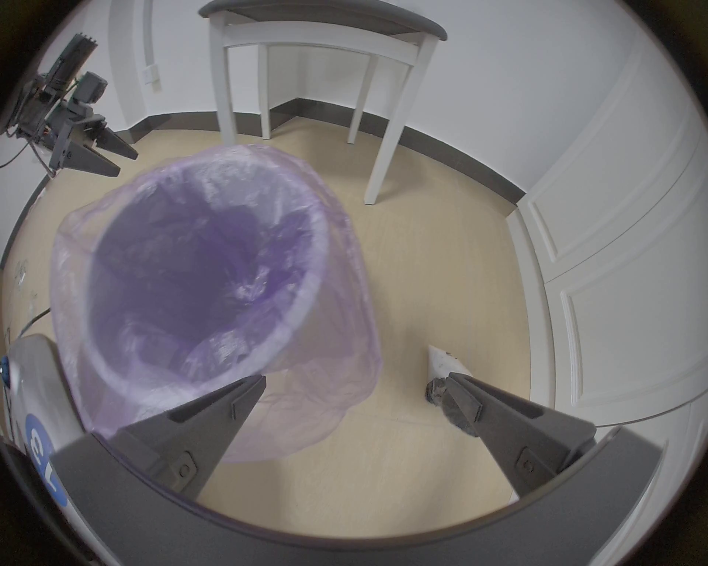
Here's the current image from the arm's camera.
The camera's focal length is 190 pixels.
Operator: Quick one: depth of the point at (369, 443)? Tell me briefly.
Robot: Depth: 269 millimetres.
Operator: Quick one: depth of the point at (193, 188)? Tell me briefly.
Robot: Depth: 155 millimetres.
Operator: Quick one: depth of the point at (397, 110)? Tell me briefly.
Robot: Depth: 285 millimetres.
Operator: Quick one: depth of the point at (291, 422)? Tell me briefly.
Robot: Depth: 259 millimetres.
Operator: Quick one: depth of the point at (402, 425)? Tell me briefly.
Robot: Depth: 292 millimetres.
